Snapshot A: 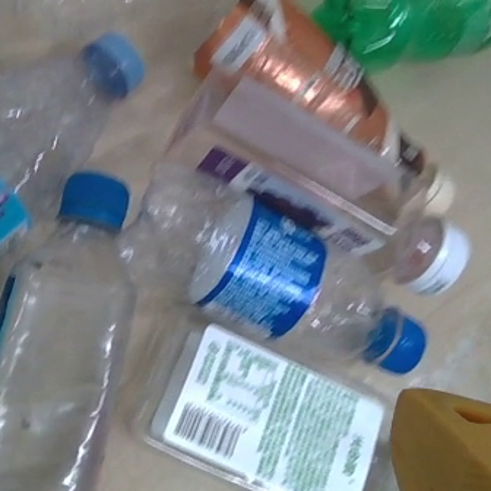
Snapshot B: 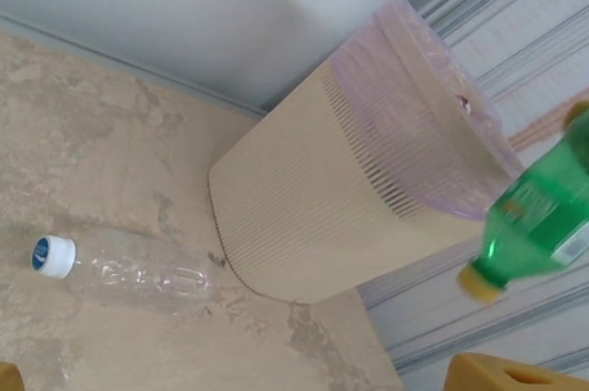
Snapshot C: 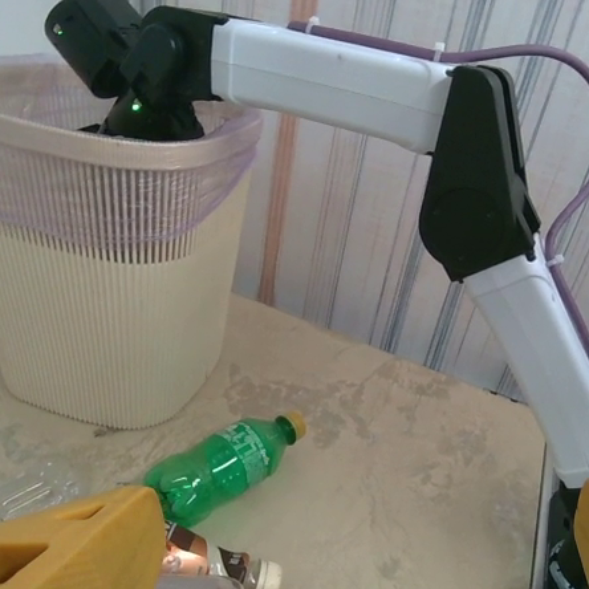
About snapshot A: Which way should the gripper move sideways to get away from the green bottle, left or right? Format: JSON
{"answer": "left"}

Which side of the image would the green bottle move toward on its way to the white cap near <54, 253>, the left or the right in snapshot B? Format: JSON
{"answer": "left"}

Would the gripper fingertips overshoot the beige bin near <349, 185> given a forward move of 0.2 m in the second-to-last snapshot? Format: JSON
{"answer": false}

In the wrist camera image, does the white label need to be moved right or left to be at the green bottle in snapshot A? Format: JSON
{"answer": "right"}

